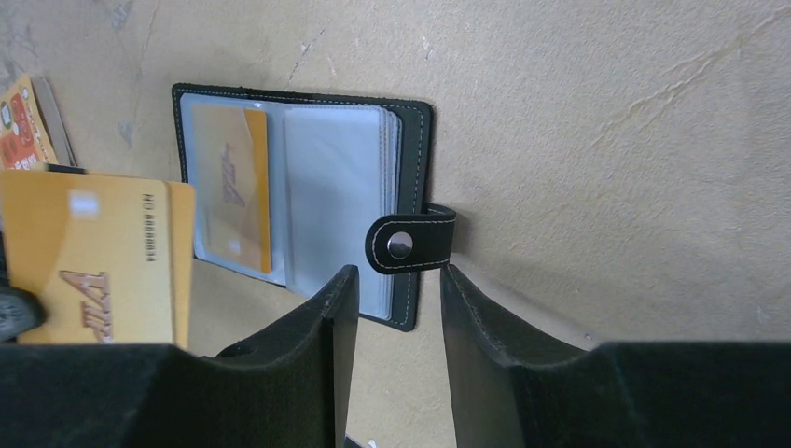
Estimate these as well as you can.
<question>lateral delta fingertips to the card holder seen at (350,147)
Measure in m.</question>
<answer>0.021 to the left</answer>
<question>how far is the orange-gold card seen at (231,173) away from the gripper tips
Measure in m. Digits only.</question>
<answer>0.119</answer>
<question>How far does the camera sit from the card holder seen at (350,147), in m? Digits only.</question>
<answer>0.174</answer>
